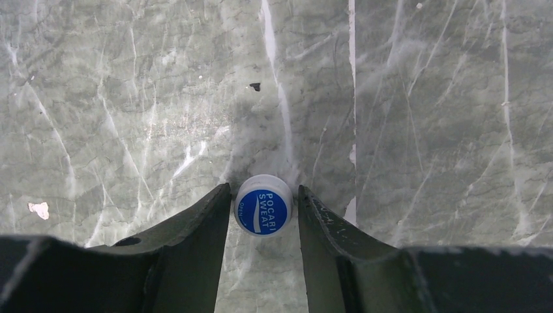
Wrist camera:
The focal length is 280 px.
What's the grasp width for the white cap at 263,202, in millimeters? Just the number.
28
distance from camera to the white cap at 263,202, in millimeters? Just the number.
137
